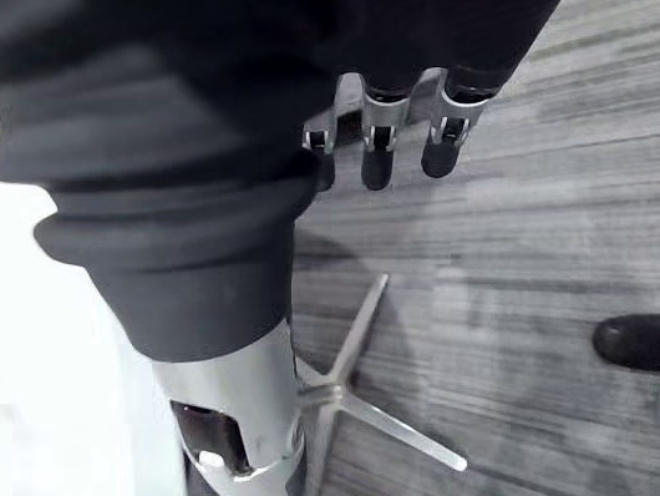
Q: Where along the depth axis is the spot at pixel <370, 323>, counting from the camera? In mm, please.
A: roughly 745mm
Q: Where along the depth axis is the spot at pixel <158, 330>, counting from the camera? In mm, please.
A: roughly 65mm
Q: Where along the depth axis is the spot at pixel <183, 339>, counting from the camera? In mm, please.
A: roughly 66mm
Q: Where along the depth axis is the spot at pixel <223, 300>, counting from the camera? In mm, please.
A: roughly 64mm
